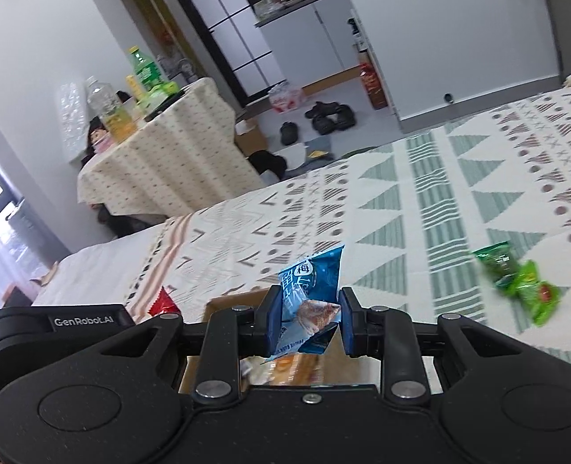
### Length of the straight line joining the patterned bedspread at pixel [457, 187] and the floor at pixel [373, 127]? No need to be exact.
136 cm

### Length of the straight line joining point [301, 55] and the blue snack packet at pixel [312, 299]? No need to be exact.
270 cm

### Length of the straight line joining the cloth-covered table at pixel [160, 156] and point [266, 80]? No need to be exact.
257 cm

